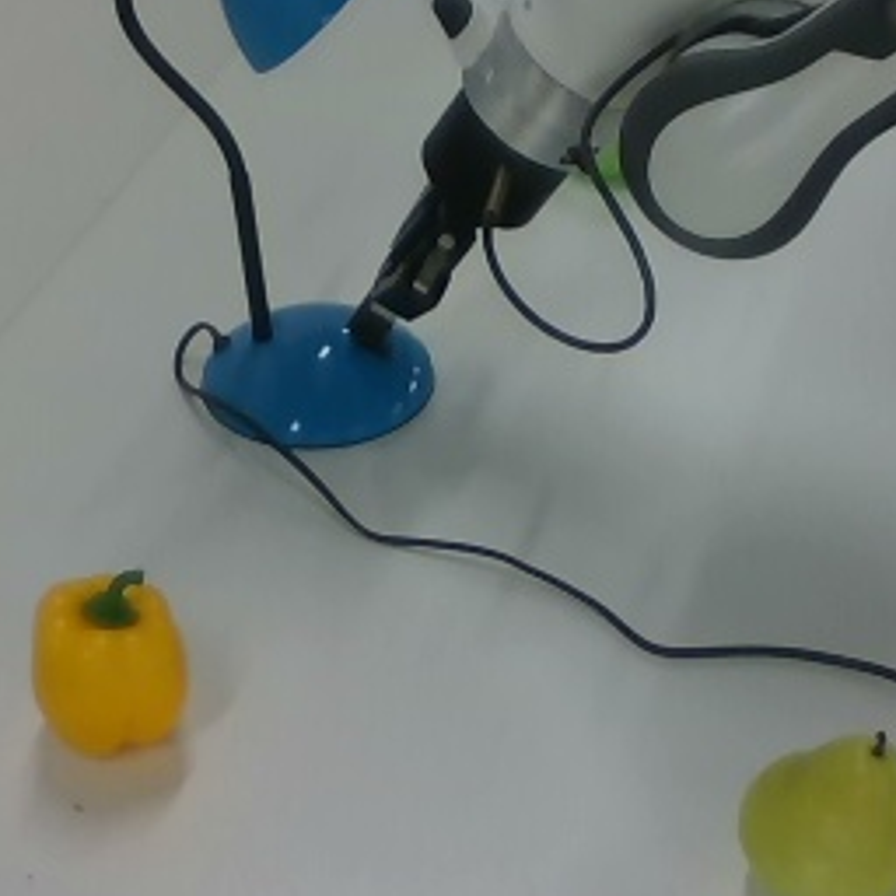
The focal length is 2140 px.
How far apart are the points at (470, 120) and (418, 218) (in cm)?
7.2
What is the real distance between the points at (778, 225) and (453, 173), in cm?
21.1
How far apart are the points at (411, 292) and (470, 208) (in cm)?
5.6
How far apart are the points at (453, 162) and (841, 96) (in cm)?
24.6
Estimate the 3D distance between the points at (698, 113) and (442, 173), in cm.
20.1
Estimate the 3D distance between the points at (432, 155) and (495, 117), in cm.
5.6
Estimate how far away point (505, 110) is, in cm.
109.8
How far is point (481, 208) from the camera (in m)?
1.142
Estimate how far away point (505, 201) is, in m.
1.137
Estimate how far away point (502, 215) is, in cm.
114.6
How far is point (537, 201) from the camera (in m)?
1.147
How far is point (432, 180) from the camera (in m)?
1.148
